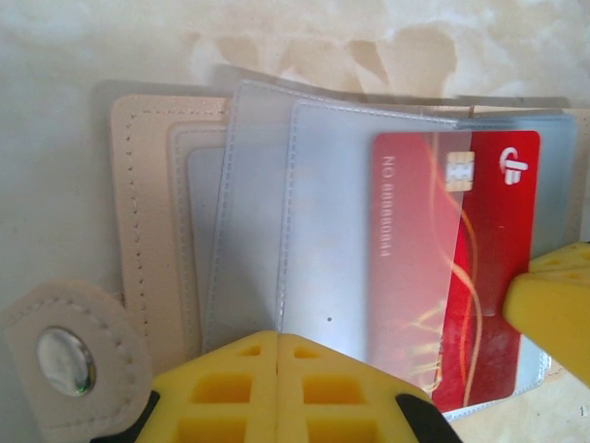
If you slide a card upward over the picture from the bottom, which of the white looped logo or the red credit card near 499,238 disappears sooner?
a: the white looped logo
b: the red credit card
b
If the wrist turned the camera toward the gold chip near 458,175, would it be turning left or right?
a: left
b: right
b
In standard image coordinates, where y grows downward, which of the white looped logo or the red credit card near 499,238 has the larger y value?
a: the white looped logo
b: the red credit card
b
